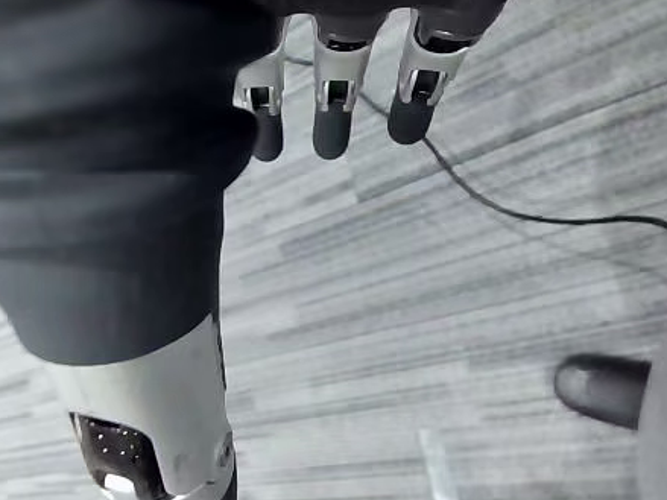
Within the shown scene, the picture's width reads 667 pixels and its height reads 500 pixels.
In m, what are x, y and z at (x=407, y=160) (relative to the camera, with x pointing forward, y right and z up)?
(0.677, 0.105, 0.129)

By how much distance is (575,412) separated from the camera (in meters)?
0.555

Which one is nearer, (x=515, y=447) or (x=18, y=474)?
(x=515, y=447)

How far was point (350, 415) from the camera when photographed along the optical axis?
666 millimetres

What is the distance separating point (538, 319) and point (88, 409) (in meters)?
0.597

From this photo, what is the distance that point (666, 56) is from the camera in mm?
564

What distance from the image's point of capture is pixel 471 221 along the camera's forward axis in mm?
631

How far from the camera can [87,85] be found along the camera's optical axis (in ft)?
0.144

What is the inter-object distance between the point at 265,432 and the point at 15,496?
75.4 centimetres

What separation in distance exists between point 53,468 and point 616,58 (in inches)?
48.88

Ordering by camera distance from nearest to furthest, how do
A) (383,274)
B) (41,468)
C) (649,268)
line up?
(649,268), (383,274), (41,468)

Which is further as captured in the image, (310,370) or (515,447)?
(310,370)

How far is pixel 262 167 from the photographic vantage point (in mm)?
787

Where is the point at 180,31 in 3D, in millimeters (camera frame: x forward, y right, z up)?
(46, -15, 22)

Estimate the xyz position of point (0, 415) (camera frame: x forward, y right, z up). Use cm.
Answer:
(105.6, -83.1, -41.4)

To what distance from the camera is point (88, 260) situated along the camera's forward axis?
0.050 m

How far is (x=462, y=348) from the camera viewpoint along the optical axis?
61.5 centimetres

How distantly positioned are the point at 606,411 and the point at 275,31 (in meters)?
0.592

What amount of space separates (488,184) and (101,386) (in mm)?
624

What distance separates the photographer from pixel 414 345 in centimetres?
64.2

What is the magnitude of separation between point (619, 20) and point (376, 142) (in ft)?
1.041

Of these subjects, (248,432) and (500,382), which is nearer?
(500,382)

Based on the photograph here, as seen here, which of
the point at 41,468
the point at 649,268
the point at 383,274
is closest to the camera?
the point at 649,268
